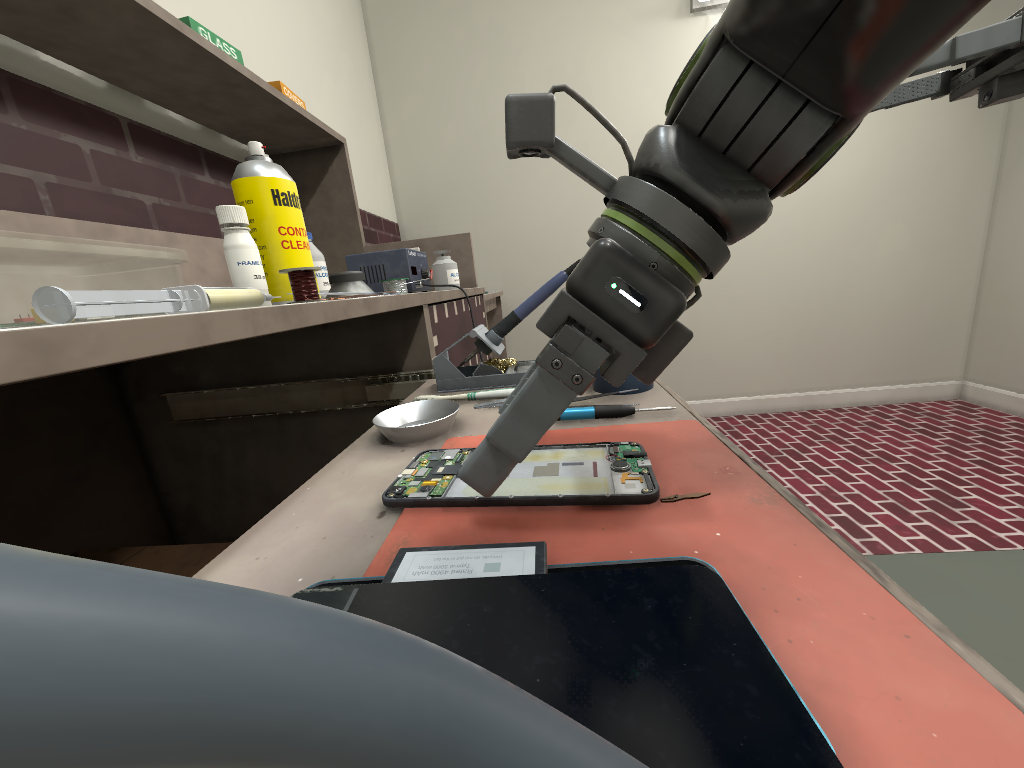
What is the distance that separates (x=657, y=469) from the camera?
0.25m

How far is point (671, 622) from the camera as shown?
122 millimetres

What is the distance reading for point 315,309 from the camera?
30.7cm

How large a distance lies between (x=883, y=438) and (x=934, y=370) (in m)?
0.71

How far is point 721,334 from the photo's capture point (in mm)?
2090

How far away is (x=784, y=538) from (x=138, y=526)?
35.98 inches

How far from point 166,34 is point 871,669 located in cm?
99.0

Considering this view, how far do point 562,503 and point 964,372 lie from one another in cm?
292.5

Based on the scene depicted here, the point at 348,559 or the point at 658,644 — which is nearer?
the point at 658,644

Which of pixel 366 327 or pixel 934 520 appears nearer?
pixel 366 327

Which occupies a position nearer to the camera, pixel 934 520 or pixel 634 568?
pixel 634 568

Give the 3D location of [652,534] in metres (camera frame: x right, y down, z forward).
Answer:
(0.066, 0.071, 0.187)

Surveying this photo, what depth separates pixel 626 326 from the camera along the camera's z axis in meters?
0.17

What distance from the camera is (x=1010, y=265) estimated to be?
5.881 ft

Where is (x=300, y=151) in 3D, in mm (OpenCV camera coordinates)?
(-577, -634, 1083)

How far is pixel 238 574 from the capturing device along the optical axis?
195 mm

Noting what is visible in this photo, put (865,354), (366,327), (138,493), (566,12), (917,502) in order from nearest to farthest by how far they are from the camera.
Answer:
(366,327), (138,493), (917,502), (566,12), (865,354)

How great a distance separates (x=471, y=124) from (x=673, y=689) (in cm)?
229.3

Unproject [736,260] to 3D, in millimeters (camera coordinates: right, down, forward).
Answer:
(1128, -620, 1995)

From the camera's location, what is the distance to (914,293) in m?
1.97

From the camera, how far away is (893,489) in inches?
53.85

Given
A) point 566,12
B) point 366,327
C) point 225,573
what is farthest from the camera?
point 566,12

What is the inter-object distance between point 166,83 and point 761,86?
3.289ft
